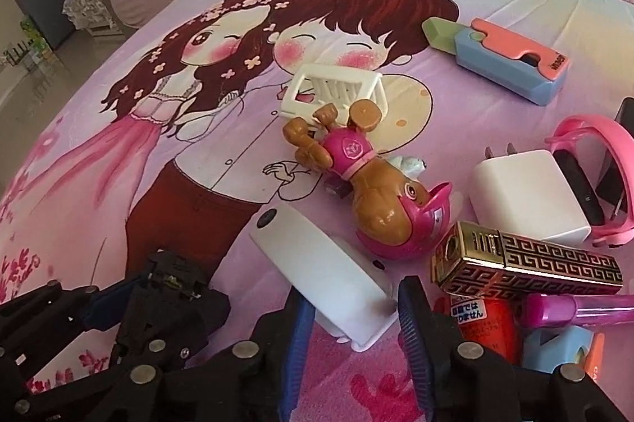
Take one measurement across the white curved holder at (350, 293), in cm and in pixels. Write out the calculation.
Physical size ≈ 6.0 cm
Edge pixels: (259, 217), (386, 330)
Size in the image = sqrt((386 - 259)^2 + (330 - 217)^2) = 170 px
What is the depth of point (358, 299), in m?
0.11
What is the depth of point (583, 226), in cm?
11.3
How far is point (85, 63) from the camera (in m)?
2.06
